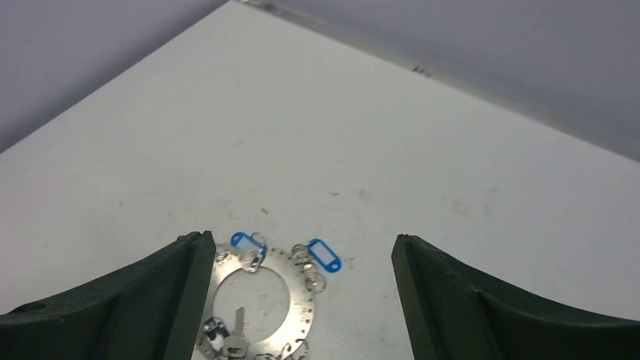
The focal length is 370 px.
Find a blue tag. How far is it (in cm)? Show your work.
Pixel: (323, 254)
Opposite edges: (310, 241), (338, 270)
Size in pixels = √((338 - 310)² + (270 - 241)²) = 40 px
True size ≈ 4.8 cm
Distance from the camera = focal length × true size / size in pixels = 370 × 4.8 / 40 = 44.4 cm
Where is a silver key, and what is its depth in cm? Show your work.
Pixel: (235, 340)
Opposite edges: (236, 312), (236, 357)
Size in pixels = 357 - 312 = 45 px
True size ≈ 4.6 cm
Distance from the camera = focal length × true size / size in pixels = 370 × 4.6 / 45 = 37.8 cm
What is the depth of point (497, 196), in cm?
47.8
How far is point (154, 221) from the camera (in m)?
0.47
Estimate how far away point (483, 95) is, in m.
0.60
